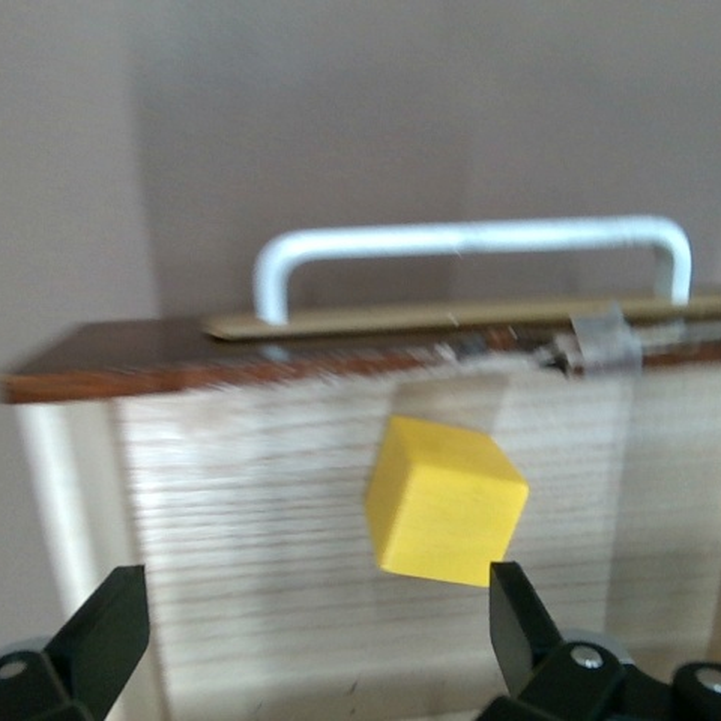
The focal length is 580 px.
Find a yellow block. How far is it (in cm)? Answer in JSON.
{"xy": [445, 494], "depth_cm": 21.8}
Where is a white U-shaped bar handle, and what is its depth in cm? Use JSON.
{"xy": [290, 248], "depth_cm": 20.3}
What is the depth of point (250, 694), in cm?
30.9
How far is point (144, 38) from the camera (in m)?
0.289
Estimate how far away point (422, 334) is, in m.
0.200
